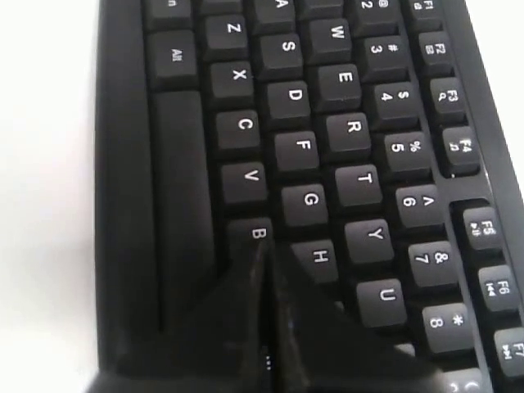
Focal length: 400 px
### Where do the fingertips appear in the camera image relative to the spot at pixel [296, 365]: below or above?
above

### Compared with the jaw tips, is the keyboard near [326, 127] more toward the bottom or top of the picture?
top

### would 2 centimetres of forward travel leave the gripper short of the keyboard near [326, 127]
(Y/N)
Y

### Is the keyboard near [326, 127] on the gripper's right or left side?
right

